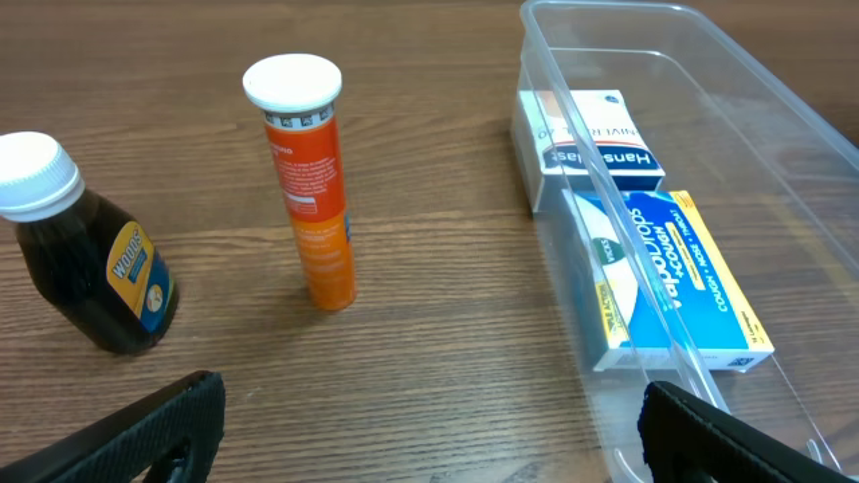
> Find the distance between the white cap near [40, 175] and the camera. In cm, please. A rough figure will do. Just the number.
16
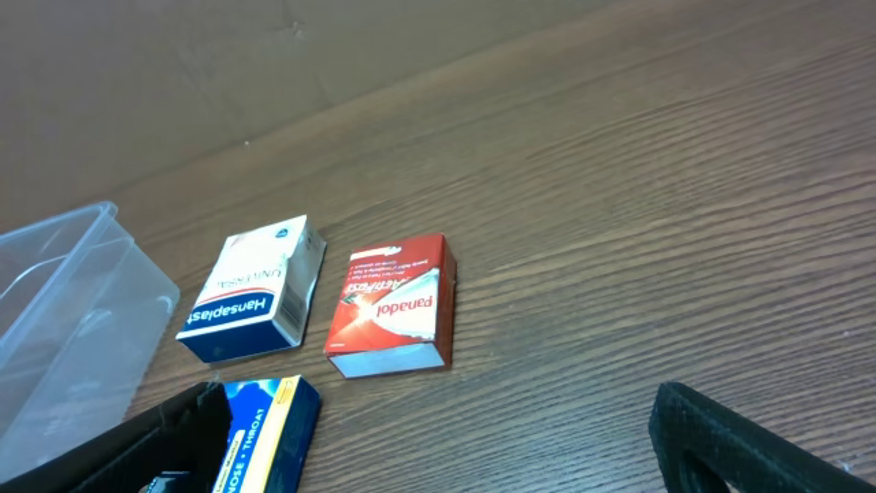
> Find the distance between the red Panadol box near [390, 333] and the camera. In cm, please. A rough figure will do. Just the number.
26
